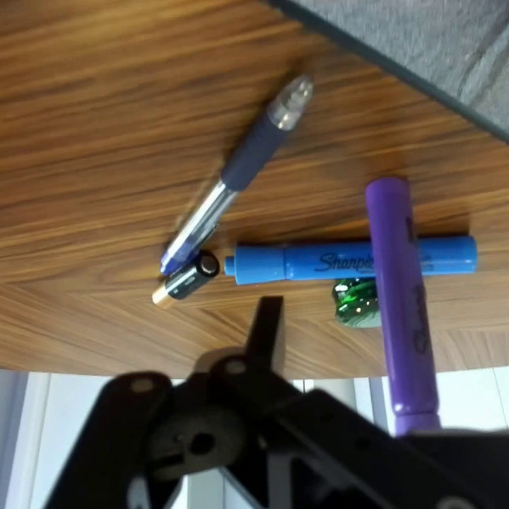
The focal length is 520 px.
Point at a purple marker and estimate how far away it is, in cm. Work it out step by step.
Pixel: (389, 203)
Opposite edges: (380, 308), (425, 302)
Size in pixels = √((425 - 380)² + (308 - 302)²) = 45 px
Real size ≈ 1.8 cm
Depth = focal length · real size / size in pixels = 520 · 1.8 / 45 = 20.8 cm
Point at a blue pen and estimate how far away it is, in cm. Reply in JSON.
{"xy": [260, 264], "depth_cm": 25.2}
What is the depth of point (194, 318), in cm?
34.6
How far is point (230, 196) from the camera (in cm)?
20.7
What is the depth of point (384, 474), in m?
0.075
